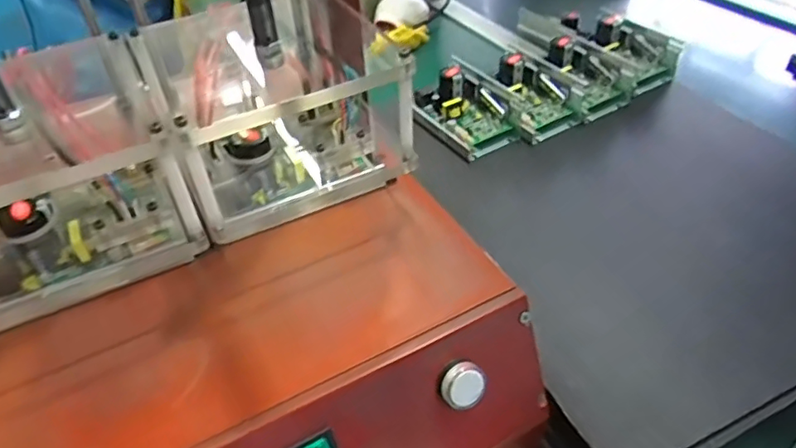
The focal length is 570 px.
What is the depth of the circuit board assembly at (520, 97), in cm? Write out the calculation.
Edge pixels: (456, 55), (536, 144)
True size ≈ 14.0 cm
Size in the image = √((536 − 456)² + (144 − 55)²) = 120 px
Depth = focal length × true size ÷ size in the image = 570 × 14.0 ÷ 120 = 66.5 cm
